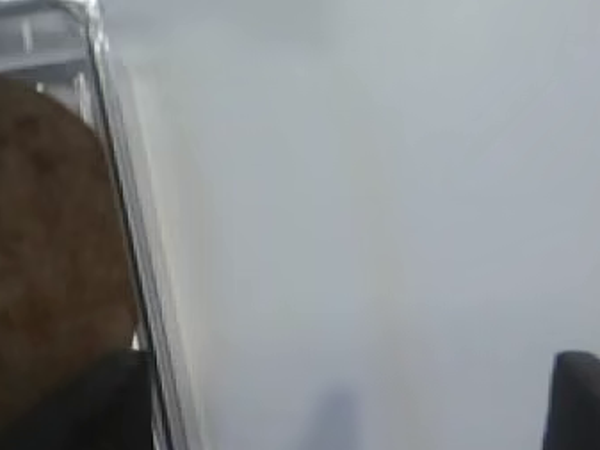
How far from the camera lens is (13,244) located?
0.678 feet

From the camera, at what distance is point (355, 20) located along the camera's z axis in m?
0.234

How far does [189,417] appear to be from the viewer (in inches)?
9.46

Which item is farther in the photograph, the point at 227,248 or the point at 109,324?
the point at 227,248

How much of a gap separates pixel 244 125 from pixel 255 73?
14 millimetres

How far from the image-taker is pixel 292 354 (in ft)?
0.789

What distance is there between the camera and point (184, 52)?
0.235 meters

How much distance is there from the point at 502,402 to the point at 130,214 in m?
0.114

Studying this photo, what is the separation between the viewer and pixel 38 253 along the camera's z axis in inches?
8.24

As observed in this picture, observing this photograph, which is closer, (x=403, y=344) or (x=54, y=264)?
(x=54, y=264)

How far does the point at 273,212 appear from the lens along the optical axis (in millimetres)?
238

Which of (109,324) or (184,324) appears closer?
(109,324)

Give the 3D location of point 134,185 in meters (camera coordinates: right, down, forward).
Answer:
(-0.043, -0.010, 0.228)

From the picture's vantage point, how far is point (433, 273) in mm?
239

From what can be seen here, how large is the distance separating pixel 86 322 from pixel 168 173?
4.7cm

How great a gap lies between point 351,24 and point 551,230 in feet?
0.258

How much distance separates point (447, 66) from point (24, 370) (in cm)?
13.3

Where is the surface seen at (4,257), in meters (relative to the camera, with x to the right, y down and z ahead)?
(-0.068, 0.007, 0.206)

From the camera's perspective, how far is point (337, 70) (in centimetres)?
23.5

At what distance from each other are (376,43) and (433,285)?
6.8 centimetres

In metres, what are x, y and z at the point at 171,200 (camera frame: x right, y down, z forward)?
(-0.035, -0.007, 0.238)
